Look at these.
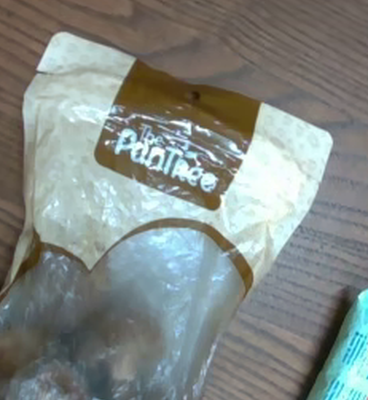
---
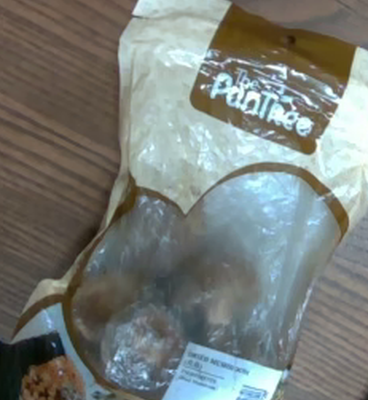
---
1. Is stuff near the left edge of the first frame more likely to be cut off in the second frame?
no
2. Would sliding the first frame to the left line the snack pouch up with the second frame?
no
